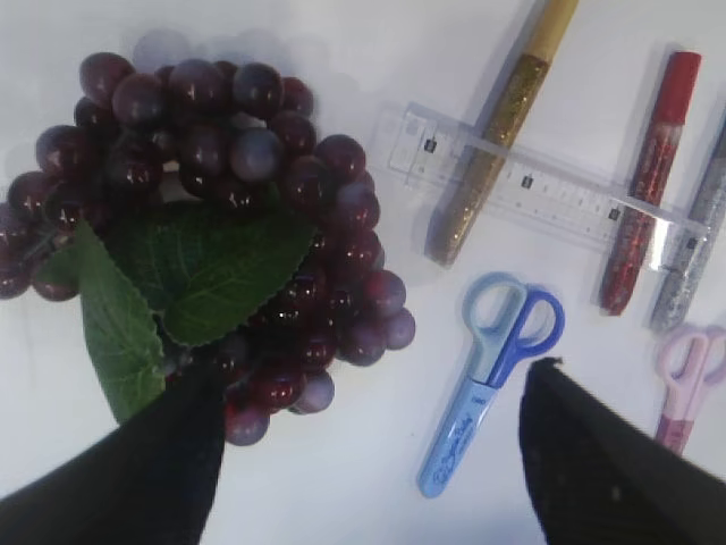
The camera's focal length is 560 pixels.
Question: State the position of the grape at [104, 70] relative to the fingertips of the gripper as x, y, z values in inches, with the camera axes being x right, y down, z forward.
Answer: (-3.5, -3.6, 2.6)

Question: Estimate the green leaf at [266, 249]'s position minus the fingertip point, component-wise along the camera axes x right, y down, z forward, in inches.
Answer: (-1.4, -1.3, 2.5)

